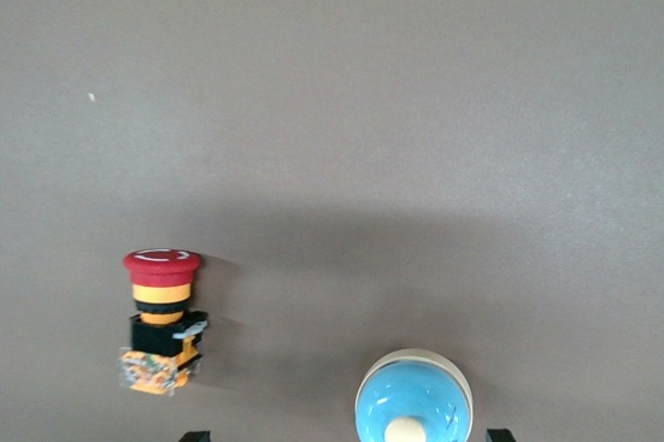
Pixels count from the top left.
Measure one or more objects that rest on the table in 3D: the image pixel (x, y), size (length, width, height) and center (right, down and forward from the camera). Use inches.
red emergency stop button: [147, 267], [1.3, 0.7, 1.3], [-3.6, 1.0, 10.6] in

